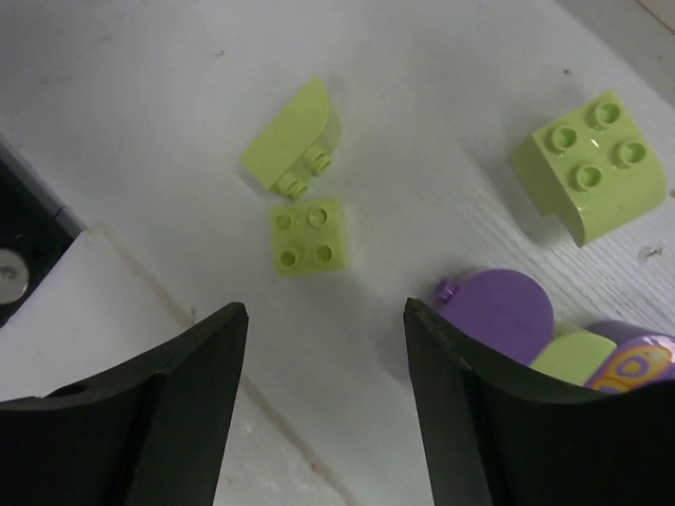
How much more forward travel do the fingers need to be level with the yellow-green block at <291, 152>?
The yellow-green block at <291, 152>: 2.4 in.
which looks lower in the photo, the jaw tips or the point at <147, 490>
The point at <147, 490> is lower in the photo.
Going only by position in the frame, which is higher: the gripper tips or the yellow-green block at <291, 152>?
In the frame, the yellow-green block at <291, 152> appears higher than the gripper tips.
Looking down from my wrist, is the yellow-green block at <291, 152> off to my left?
Yes
